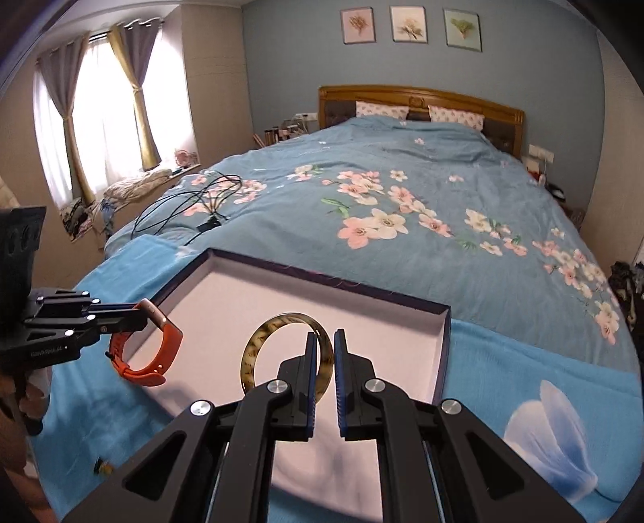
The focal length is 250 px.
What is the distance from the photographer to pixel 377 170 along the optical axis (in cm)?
73.9

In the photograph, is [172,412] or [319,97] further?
[319,97]

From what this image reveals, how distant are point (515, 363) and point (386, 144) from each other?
1190 millimetres

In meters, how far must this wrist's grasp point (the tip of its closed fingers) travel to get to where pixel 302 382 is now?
0.047

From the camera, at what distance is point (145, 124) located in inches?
60.69

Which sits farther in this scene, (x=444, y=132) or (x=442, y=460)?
(x=444, y=132)

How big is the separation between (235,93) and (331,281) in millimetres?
2864

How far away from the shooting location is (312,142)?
1299 millimetres

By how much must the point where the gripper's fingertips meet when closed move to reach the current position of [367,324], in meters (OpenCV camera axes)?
(0.042, 0.008, 0.107)

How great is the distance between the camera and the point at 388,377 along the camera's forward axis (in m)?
0.192

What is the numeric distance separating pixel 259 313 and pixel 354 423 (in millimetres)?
202

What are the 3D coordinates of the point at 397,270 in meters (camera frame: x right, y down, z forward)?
(0.124, -0.014, 0.402)

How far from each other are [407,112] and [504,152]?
826mm

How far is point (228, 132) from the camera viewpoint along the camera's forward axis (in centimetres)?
219.7

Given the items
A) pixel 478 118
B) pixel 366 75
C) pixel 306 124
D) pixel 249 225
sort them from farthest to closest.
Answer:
pixel 306 124, pixel 366 75, pixel 478 118, pixel 249 225

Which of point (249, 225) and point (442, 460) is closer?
point (442, 460)

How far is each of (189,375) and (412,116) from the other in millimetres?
2101

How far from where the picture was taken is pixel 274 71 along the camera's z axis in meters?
1.886

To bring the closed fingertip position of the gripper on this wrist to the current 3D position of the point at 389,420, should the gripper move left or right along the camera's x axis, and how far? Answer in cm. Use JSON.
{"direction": "right", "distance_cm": 1.8}

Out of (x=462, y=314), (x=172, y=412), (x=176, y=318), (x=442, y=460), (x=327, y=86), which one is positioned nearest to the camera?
(x=442, y=460)

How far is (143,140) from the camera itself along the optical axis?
1.635 meters

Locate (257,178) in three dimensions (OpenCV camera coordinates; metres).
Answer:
(-0.266, -0.405, 0.921)

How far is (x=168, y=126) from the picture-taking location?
176.5 cm

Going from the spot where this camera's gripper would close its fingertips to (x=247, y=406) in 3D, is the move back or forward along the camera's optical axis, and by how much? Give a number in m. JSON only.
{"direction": "back", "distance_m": 0.062}

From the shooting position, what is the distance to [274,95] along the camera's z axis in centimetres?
208.6

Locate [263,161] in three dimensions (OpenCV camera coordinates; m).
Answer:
(-0.288, -0.557, 1.062)

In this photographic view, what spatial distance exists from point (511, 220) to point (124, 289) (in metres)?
0.962
